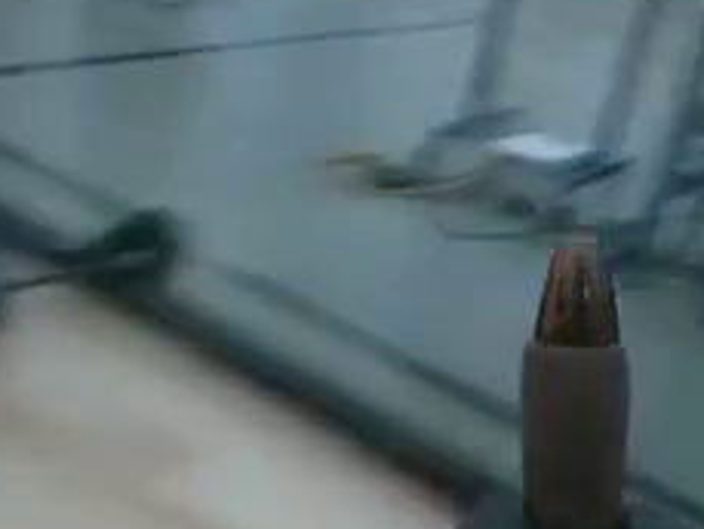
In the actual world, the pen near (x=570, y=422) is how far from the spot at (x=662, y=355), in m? 2.67 m
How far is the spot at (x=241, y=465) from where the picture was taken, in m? 0.50 m
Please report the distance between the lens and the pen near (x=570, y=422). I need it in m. 0.09 m
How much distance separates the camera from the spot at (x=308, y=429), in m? 0.53 m
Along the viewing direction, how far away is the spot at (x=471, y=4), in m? 3.54 m
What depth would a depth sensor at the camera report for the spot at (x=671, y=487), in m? 2.06 m
